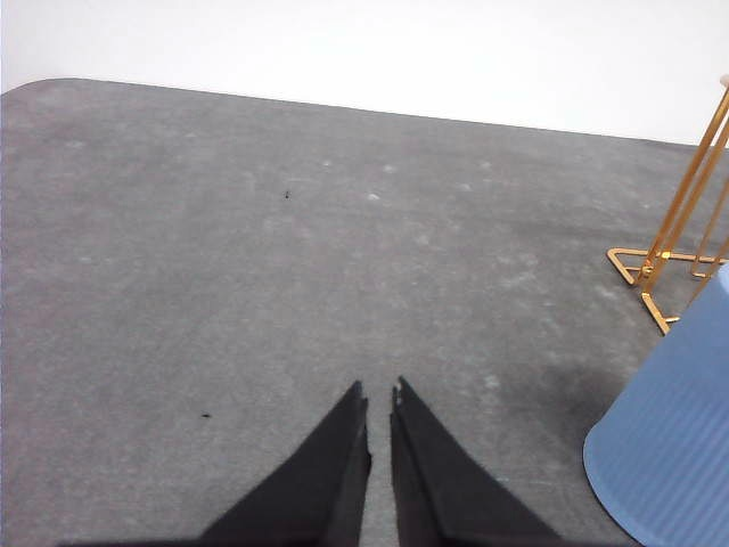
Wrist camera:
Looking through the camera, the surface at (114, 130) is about 21 in away.
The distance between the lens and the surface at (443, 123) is 27 in.
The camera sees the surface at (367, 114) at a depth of 27 in.
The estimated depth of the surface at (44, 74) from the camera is 27 in.
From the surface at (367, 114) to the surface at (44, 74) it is 17 in.
